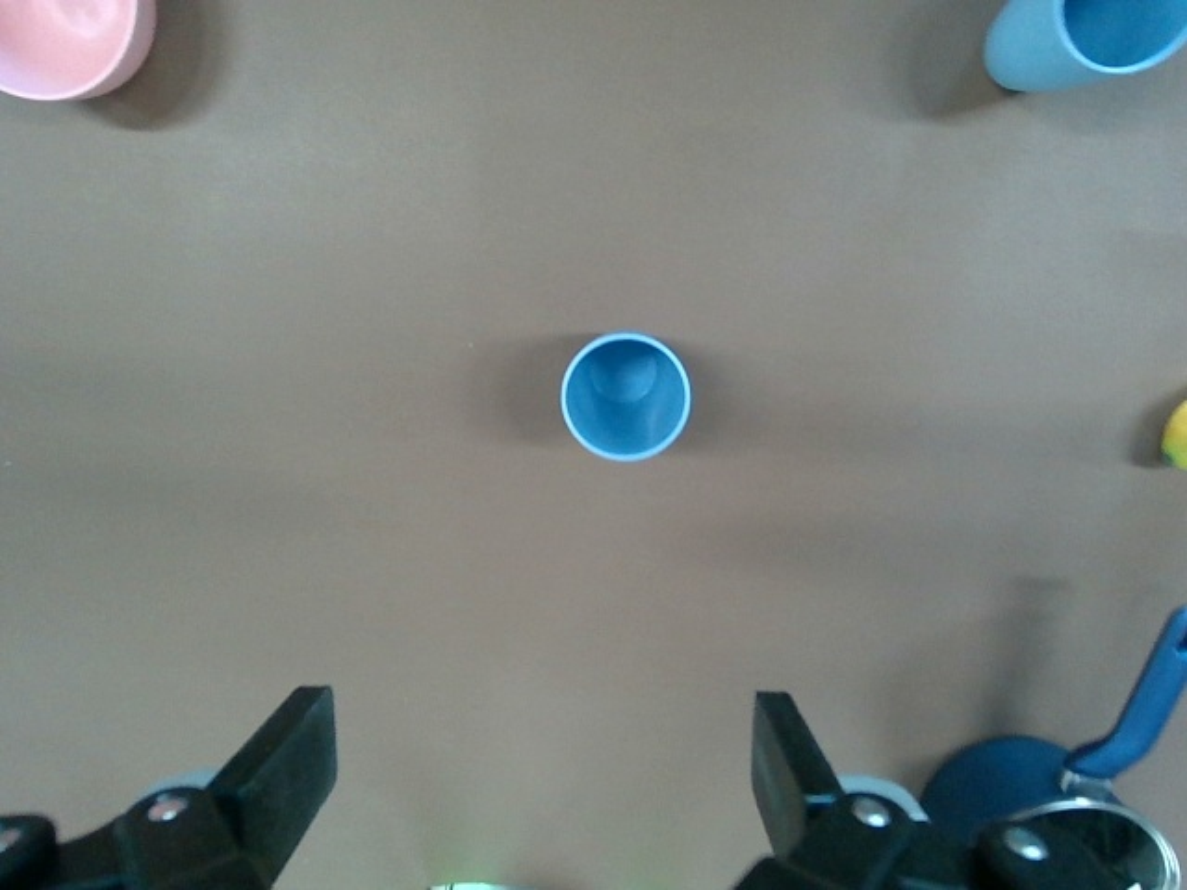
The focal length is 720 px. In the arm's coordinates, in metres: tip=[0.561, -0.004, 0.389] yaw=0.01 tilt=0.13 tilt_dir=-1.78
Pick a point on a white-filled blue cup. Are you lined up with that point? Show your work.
White-filled blue cup: at (624, 388)
Going straight down, the gripper lands at: (589, 424)
Offset right in the image ~ 0.024 m
Offset up in the image ~ 0.012 m
Image right, in the arm's axes = (cos(yaw), sin(yaw)) = (cos(0.01), sin(0.01)) = (1.000, 0.010)
Image up, in the arm's axes = (-sin(yaw), cos(yaw)) = (-0.010, 1.000)
Move = offset right * image right + offset up * image up = 0.024 * (1.000, 0.010) + 0.012 * (-0.010, 1.000) = (0.024, 0.012) m
Target = tip + move = (0.561, -0.004) + (0.024, 0.012) = (0.585, 0.008) m
Distance to move = sqrt(0.024**2 + 0.012**2) = 0.027 m
Lined up (within 0.02 m)? 0.027 >= 0.02, so no
